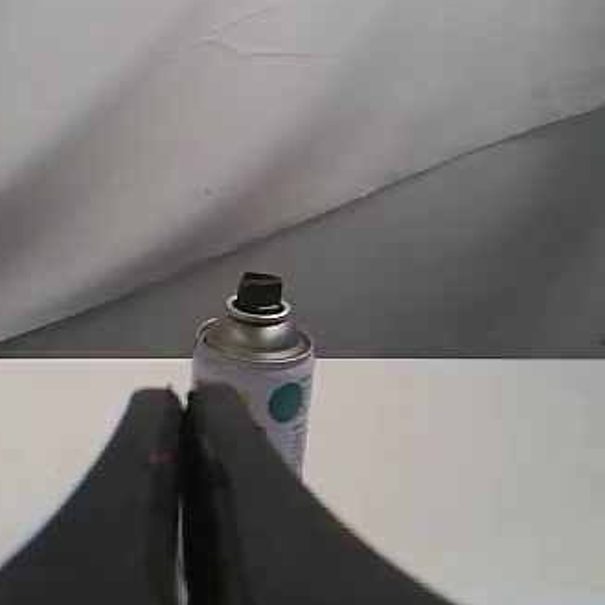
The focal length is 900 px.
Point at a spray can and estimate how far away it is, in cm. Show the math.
Position in the image: (262, 381)
Edge pixels: (191, 365), (312, 378)
Size in the image = sqrt((312 - 191)^2 + (378 - 365)^2) = 122 px
True size: about 5.8 cm
Distance = focal length * true size / size in the image = 900 * 5.8 / 122 = 42.8 cm
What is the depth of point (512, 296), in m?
1.088
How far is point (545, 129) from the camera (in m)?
1.025
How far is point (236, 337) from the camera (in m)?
0.423
